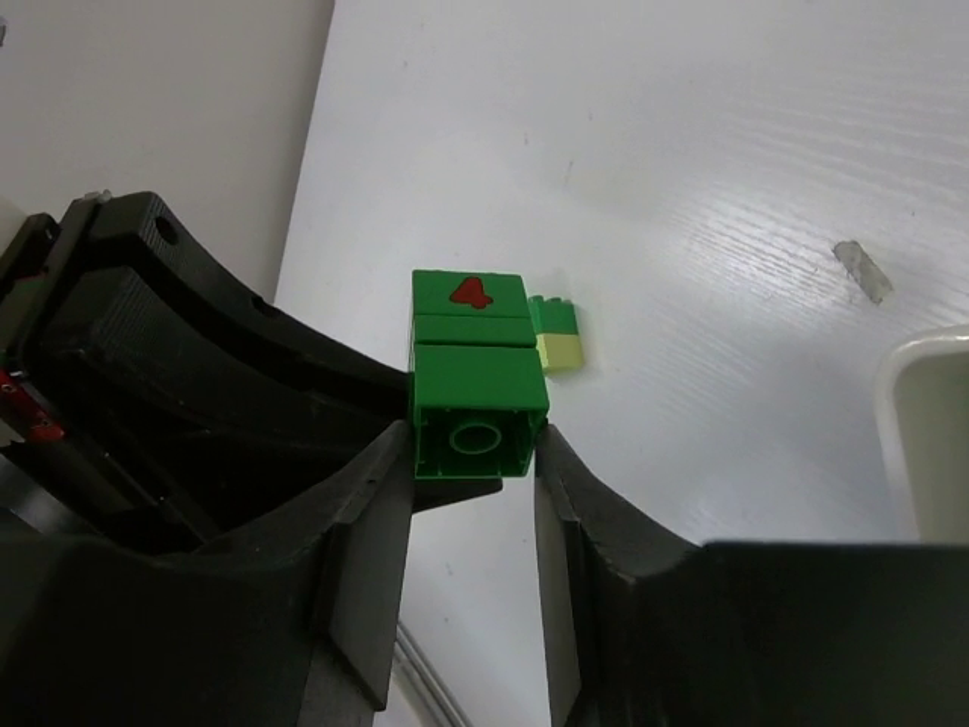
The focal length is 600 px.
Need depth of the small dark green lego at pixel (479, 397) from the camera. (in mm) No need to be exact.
138 millimetres

